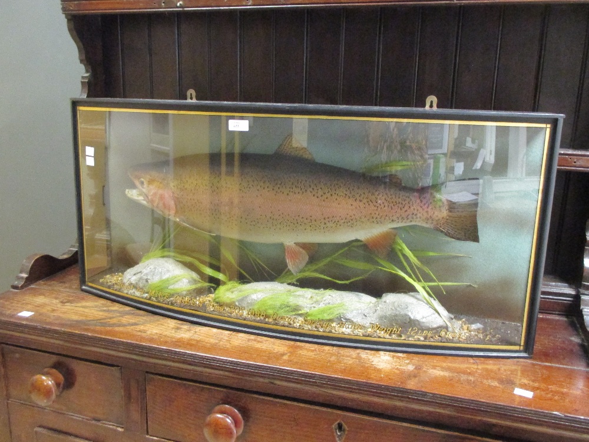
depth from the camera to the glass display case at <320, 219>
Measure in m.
~1.44 m.

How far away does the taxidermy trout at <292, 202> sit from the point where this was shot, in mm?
~1450 mm.

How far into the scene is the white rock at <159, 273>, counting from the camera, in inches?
~62 in.

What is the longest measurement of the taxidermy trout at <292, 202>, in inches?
~26 in.

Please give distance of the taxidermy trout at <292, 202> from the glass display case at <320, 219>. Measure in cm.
~6 cm.

